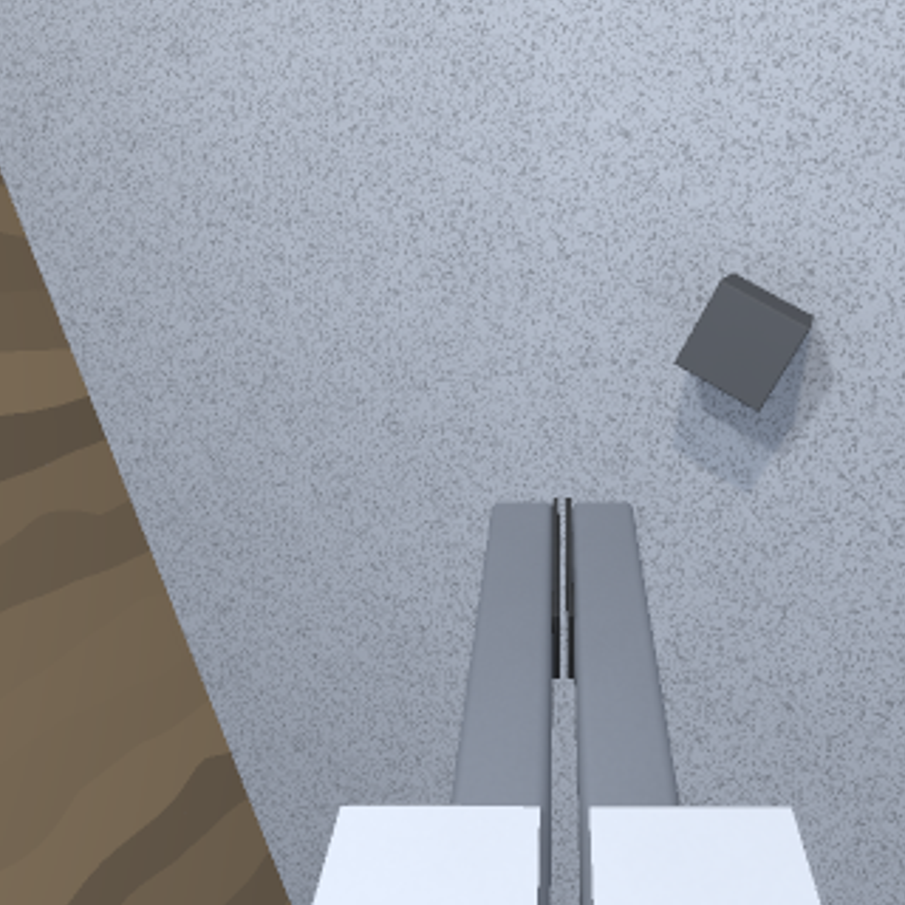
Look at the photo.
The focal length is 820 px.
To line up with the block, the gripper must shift right.
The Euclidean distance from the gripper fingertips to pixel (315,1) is 36 centimetres.
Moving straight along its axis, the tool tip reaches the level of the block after 19 centimetres.
